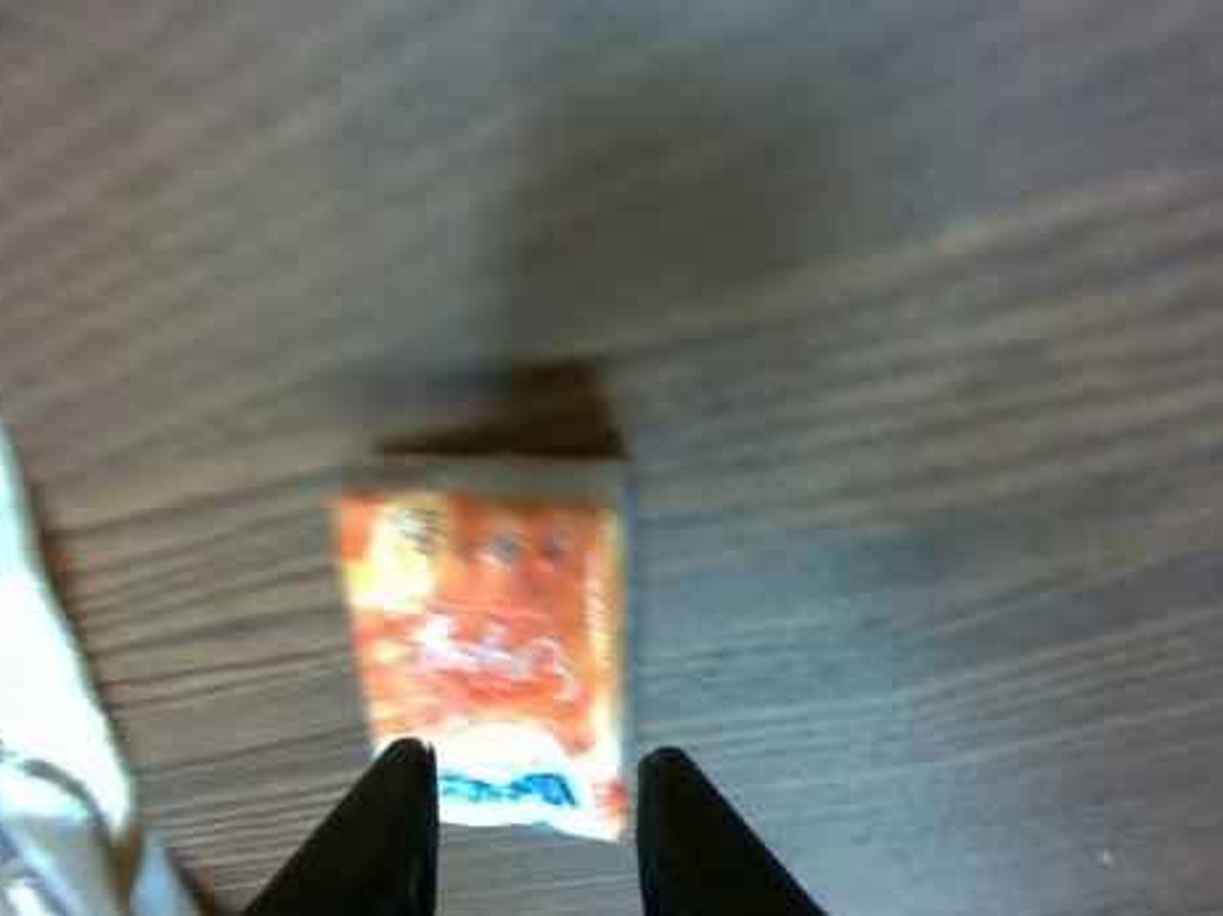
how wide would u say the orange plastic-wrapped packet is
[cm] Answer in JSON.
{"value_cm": 5.1}
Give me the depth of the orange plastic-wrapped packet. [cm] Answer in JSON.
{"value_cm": 15.1}
